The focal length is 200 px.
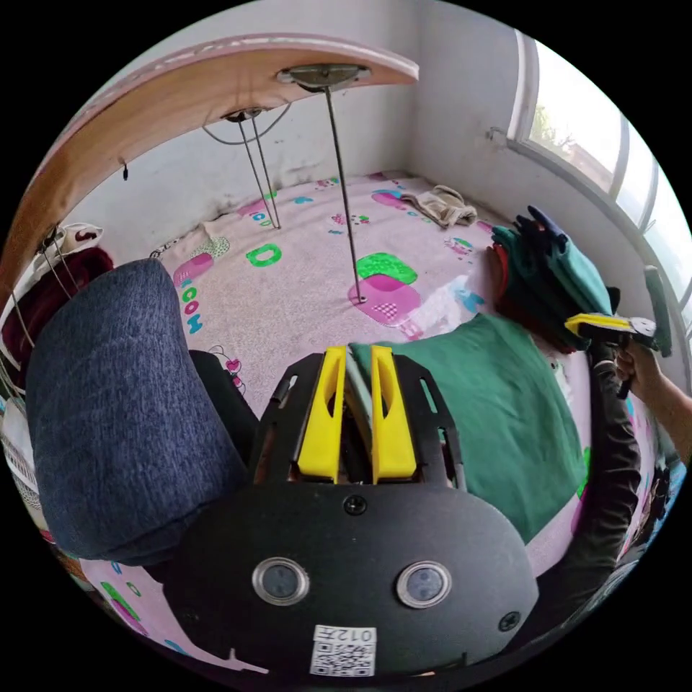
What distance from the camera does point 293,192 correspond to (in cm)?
97.7

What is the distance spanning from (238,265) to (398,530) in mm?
788

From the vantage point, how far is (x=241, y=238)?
70.9 cm

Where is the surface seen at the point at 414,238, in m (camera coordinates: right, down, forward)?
(0.259, -0.457, 0.715)

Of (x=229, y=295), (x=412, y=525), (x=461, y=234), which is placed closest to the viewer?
(x=412, y=525)

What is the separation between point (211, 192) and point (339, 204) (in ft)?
2.42

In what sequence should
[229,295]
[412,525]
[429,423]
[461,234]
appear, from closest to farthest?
[412,525] → [429,423] → [229,295] → [461,234]

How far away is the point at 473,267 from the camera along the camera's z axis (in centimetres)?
63.8

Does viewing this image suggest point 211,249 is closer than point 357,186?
Yes

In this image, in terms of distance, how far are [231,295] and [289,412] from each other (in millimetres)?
610

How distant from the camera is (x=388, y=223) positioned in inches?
30.16

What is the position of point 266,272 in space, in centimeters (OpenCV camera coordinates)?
(-27.4, -26.0, 59.7)

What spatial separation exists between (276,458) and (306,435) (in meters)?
0.01

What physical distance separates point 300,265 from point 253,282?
0.526 feet

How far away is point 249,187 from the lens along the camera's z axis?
0.86 m

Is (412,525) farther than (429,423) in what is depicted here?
No

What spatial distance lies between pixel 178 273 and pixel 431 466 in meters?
0.98

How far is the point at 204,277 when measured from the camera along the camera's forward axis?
23.10 inches

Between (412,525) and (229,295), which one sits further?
(229,295)

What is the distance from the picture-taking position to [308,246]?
670mm

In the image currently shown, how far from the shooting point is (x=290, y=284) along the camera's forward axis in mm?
570

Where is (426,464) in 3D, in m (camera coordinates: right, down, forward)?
(0.027, 0.039, 0.062)

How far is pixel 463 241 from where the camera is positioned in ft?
2.38
